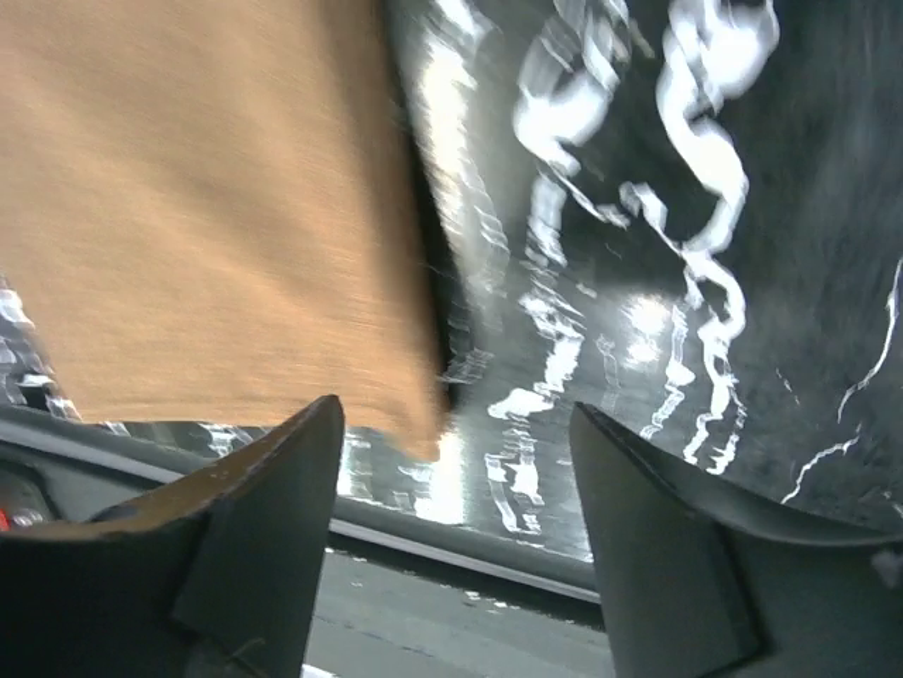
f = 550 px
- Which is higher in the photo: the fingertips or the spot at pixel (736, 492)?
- The fingertips.
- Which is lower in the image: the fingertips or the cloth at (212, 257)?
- The fingertips.
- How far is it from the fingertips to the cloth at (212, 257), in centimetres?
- About 13.9 cm.
